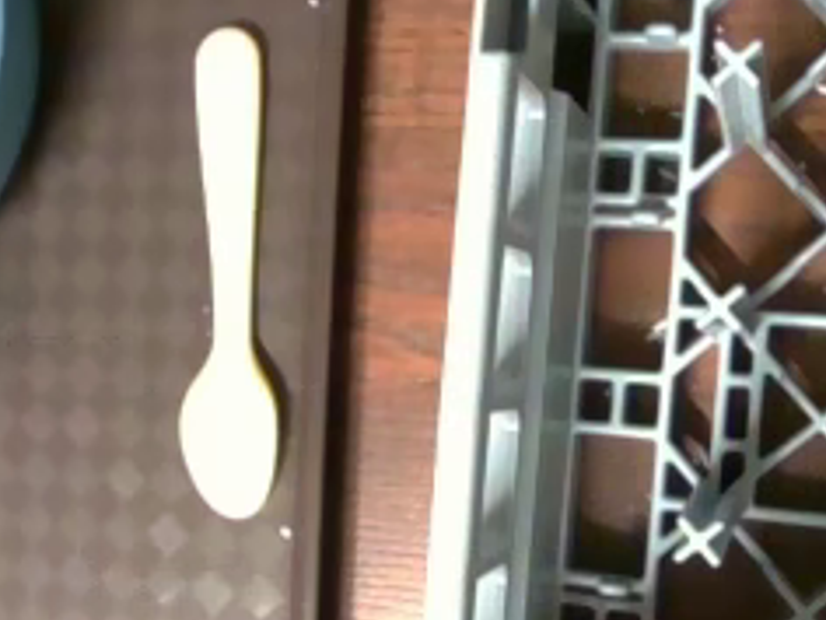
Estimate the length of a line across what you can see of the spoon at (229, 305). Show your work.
Actual size ~ 16.0 cm
Opposite edges: (229, 29), (229, 516)
Size in pixels = 516 - 29 = 487 px
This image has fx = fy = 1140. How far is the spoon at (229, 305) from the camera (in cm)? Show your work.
Distance = focal length * actual size / size in pixels = 1140 * 16.0 / 487 = 37.5 cm
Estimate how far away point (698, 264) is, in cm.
33.0
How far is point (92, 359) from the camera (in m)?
0.395
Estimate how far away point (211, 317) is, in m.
0.382
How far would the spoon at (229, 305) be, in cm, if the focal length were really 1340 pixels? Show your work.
Distance = focal length * actual size / size in pixels = 1340 * 16.0 / 487 = 44.0 cm
